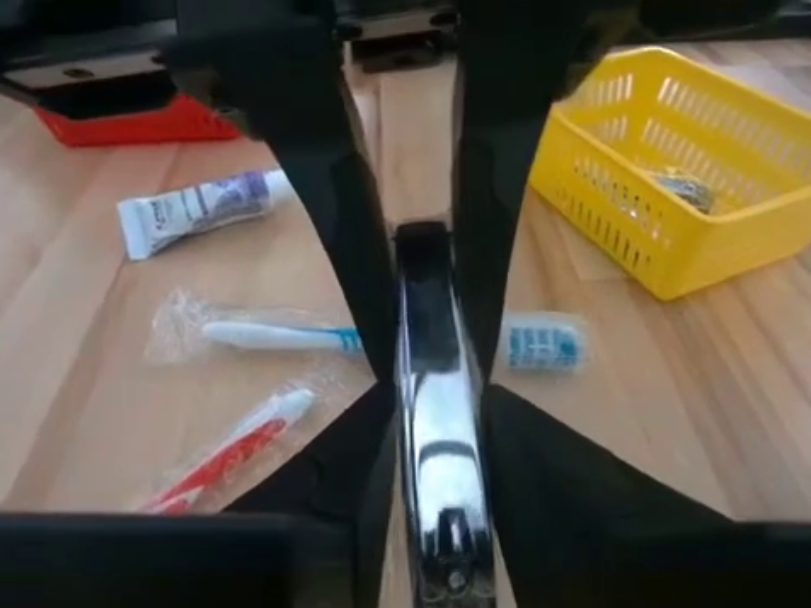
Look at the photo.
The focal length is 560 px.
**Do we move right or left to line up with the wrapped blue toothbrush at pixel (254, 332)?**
left

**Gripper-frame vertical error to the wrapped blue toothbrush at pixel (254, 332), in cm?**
3.6 cm down

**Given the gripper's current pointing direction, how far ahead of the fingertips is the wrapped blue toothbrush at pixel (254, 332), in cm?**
12.0 cm

